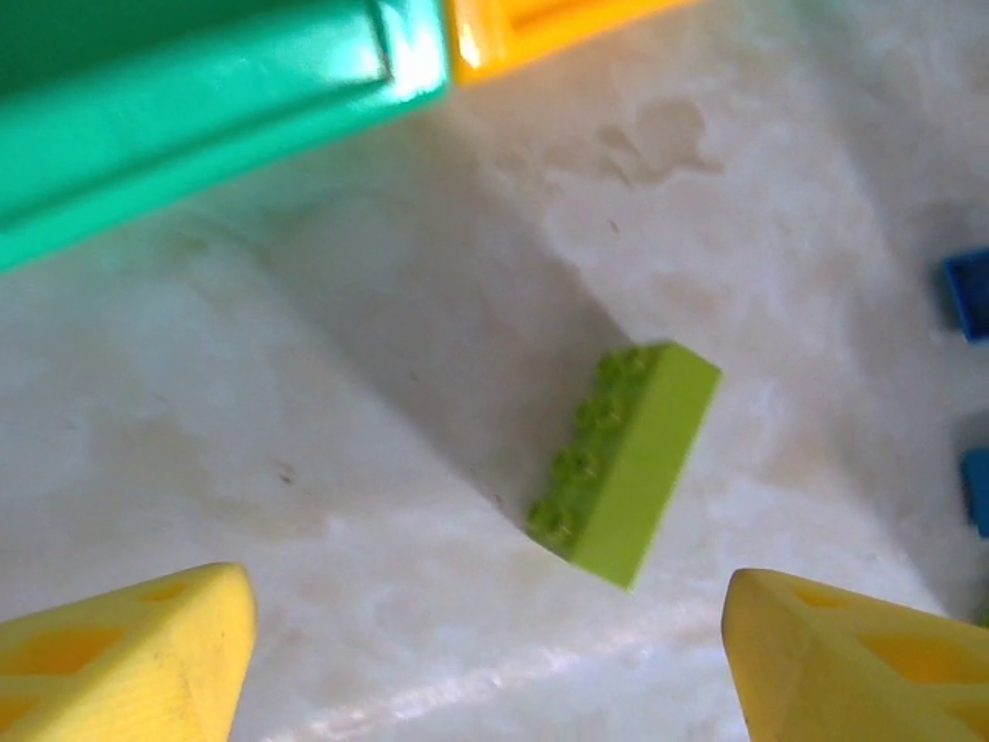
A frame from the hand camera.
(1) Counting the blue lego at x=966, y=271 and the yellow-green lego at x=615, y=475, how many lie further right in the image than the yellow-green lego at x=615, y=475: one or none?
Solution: one
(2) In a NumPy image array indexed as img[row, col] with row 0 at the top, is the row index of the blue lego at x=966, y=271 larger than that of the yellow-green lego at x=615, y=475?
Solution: no
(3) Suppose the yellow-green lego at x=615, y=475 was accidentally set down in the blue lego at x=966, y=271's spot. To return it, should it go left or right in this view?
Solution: left
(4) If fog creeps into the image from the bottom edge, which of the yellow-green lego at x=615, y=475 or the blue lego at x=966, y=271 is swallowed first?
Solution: the yellow-green lego
